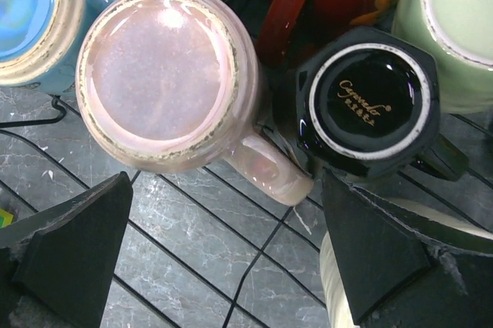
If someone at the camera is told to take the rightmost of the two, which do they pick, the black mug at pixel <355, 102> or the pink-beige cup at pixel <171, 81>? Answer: The black mug.
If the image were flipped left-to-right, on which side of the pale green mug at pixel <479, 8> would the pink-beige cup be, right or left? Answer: Right.
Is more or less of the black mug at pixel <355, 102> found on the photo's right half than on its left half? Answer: More.
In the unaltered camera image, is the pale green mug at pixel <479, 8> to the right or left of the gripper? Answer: Right.
